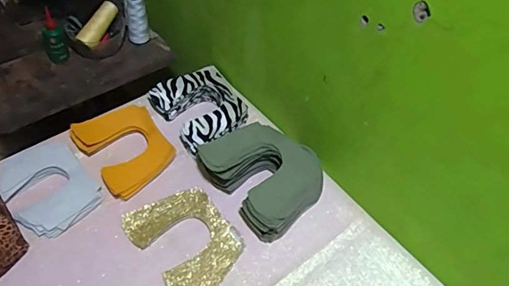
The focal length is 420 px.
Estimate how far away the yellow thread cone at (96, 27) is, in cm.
88.0
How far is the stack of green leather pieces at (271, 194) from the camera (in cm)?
67.8
